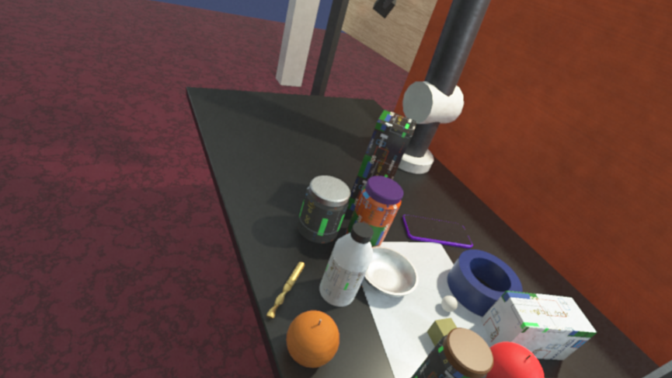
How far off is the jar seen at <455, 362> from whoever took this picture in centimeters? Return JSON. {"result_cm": 39.8}
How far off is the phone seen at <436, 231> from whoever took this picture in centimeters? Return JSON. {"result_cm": 76.3}
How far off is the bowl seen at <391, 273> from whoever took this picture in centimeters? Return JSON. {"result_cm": 63.4}
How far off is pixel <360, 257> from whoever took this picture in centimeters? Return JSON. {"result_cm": 50.0}
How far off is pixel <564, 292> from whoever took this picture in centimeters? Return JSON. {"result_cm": 72.8}
